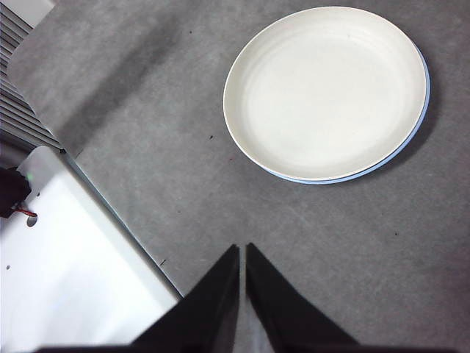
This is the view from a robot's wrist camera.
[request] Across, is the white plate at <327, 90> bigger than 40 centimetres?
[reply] no
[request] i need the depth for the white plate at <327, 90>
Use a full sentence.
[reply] In camera coordinates, the white plate at <327, 90> has a depth of 36.8 centimetres.
